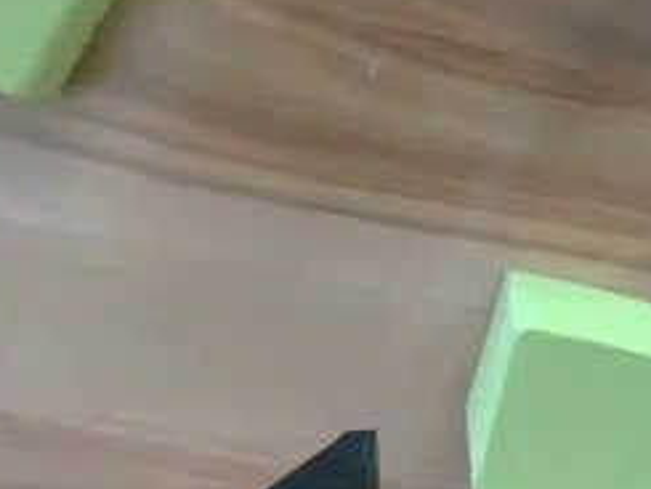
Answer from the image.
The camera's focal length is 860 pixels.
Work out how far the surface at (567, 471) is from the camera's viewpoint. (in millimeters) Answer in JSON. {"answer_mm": 129}
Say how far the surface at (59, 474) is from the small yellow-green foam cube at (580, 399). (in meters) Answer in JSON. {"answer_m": 0.105}
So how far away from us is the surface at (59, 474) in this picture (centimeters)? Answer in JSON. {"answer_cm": 17.6}
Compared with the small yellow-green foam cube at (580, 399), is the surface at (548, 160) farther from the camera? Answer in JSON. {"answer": true}
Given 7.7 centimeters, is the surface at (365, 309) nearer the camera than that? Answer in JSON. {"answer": false}
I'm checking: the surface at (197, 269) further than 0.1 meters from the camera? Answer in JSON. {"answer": true}
